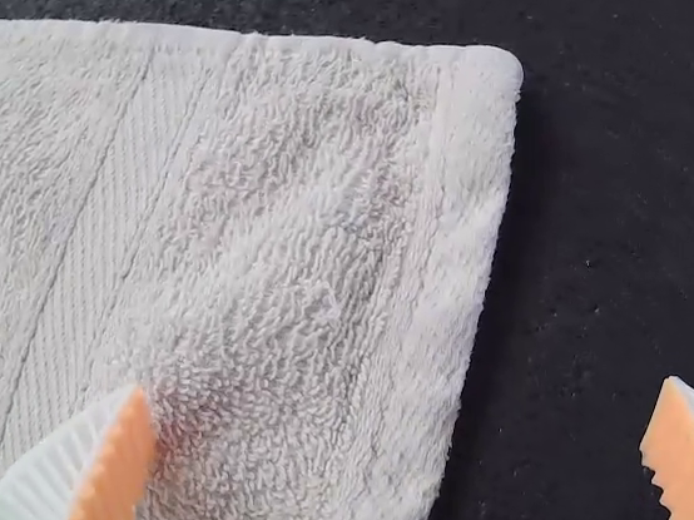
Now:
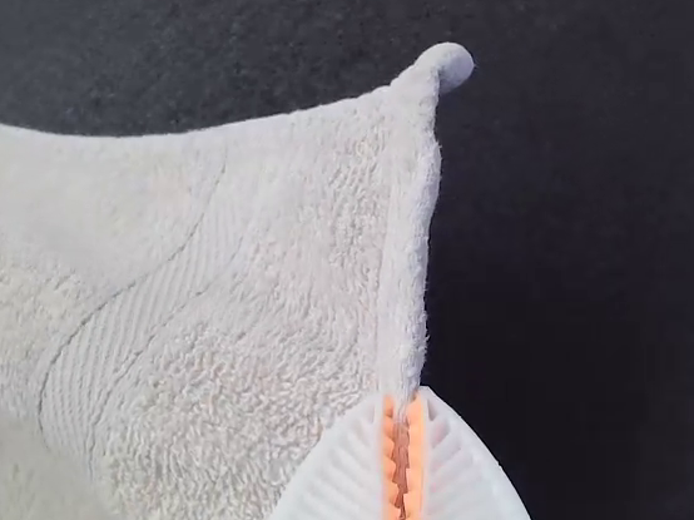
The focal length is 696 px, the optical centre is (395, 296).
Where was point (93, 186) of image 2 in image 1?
out of view
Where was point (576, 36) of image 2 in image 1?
out of view
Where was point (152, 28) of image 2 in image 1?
out of view
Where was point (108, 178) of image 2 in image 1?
out of view
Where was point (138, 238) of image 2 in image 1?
out of view
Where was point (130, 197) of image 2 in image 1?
out of view
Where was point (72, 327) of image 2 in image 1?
out of view
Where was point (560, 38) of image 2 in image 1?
out of view
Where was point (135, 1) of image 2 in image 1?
out of view
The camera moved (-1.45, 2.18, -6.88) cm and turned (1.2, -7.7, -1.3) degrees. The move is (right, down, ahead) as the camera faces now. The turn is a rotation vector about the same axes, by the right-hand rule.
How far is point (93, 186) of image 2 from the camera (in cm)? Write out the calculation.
Same point in image 1: out of view, so can't triangulate
Depth by eye: about 21.5 cm
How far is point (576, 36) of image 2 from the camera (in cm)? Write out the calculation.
Same point in image 1: out of view, so can't triangulate
Depth by eye: about 21.5 cm
